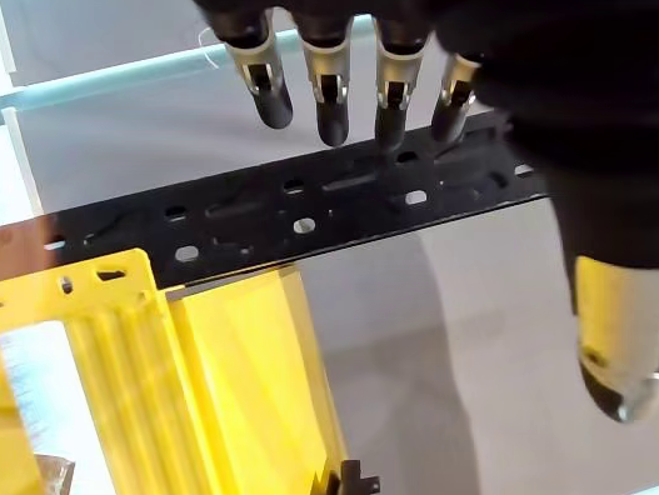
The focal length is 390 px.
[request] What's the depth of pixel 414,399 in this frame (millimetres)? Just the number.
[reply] 817
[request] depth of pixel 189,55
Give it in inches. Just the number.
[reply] 32.4
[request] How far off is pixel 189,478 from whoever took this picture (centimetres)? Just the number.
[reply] 18.5
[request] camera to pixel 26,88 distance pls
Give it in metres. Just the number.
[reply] 0.855
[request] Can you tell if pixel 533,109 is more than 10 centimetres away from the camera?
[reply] No
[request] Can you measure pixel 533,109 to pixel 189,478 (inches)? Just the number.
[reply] 8.1
